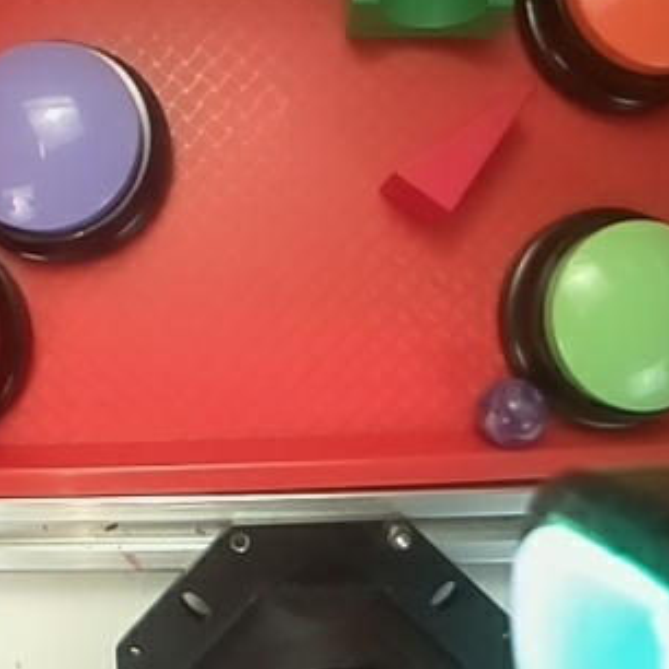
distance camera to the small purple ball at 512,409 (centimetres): 27
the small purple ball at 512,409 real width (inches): 1
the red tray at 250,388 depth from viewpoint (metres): 0.29
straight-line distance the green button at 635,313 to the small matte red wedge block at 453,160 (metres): 0.09
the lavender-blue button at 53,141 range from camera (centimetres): 26
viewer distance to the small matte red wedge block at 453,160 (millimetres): 265
